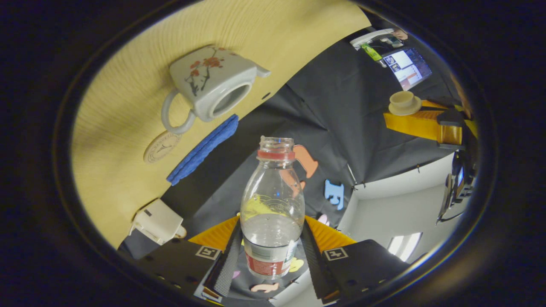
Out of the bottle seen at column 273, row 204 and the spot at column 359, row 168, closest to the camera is the bottle seen at column 273, row 204.
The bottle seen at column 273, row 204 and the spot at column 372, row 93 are 111.7cm apart.
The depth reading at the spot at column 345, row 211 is 129.4cm.
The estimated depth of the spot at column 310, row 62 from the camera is 70.4cm.
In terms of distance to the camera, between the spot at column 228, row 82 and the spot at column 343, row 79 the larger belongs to the spot at column 343, row 79.
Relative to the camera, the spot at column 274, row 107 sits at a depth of 89.0cm.
